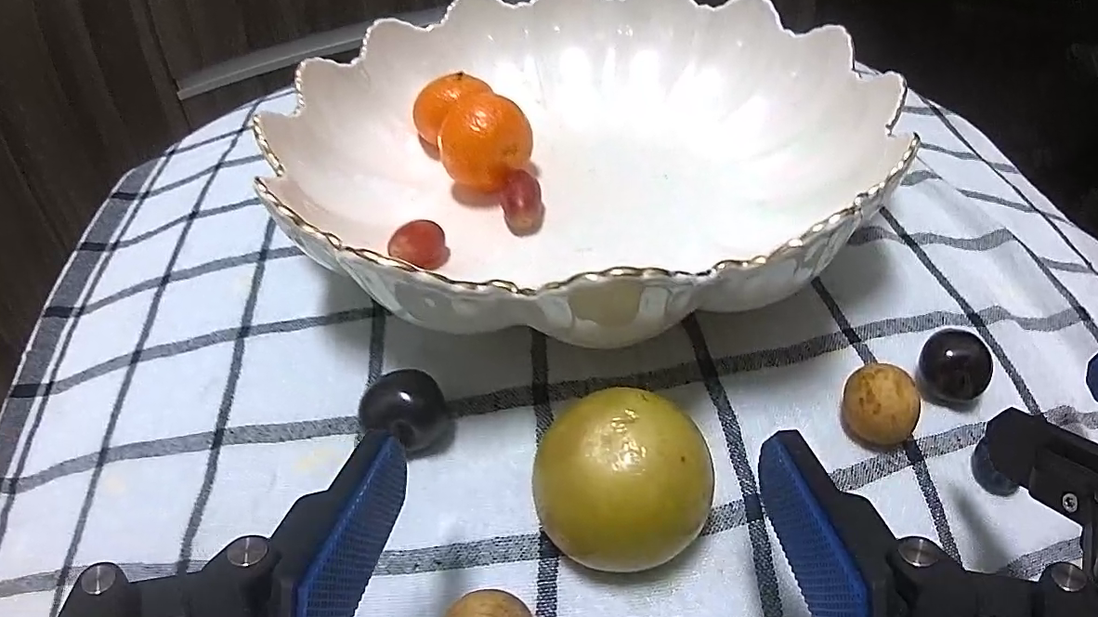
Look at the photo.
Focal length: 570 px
> Which of the yellow-green round fruit at pixel <621, 475> or the checked cloth is the shorter distance from the camera?
[a] the checked cloth [b] the yellow-green round fruit
b
> Depth reading at the white scalloped bowl?
[a] 3 inches [b] 7 inches [c] 11 inches [d] 5 inches
c
> In this image, is the yellow-green round fruit at pixel <621, 475> narrower than 1 inch?
[a] No [b] Yes
a
